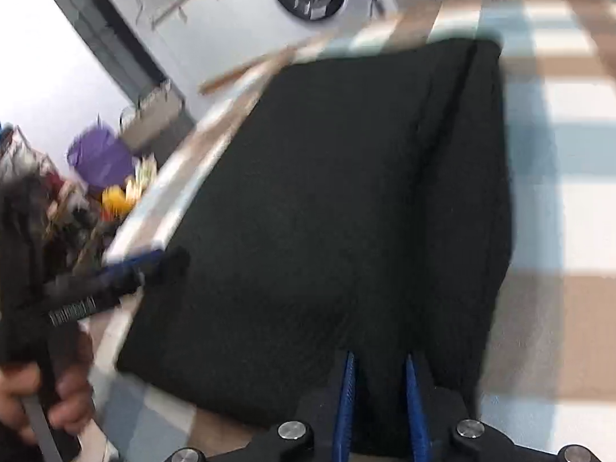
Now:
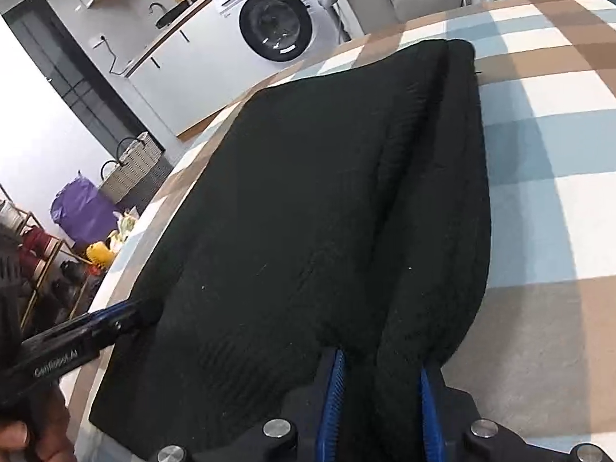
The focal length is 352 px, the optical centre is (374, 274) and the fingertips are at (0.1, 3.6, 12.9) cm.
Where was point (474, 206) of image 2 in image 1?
[489, 202]
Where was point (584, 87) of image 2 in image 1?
[603, 98]
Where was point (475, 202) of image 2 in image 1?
[490, 199]
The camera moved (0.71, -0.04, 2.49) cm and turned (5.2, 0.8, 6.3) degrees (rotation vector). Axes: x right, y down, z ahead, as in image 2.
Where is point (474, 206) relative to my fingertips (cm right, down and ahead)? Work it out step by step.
In image 1: (489, 202)
Lens distortion: too large to triangulate
Estimated depth ≈ 15.4 cm
Right of the camera ≈ 4.5 cm
Down from the camera ≈ -3.1 cm
Offset = (right, down, depth) − fingertips = (4.5, -3.1, 15.4) − (0.1, 3.6, 12.9) = (4.4, -6.7, 2.5) cm
Between the fingers? no
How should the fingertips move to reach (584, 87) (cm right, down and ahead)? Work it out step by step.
In image 1: (603, 98)
Lens distortion: too large to triangulate
Estimated depth ≈ 19.8 cm
Right of the camera ≈ 15.5 cm
Down from the camera ≈ -13.8 cm
Offset = (right, down, depth) − fingertips = (15.5, -13.8, 19.8) − (0.1, 3.6, 12.9) = (15.4, -17.4, 6.9) cm
Between the fingers? no
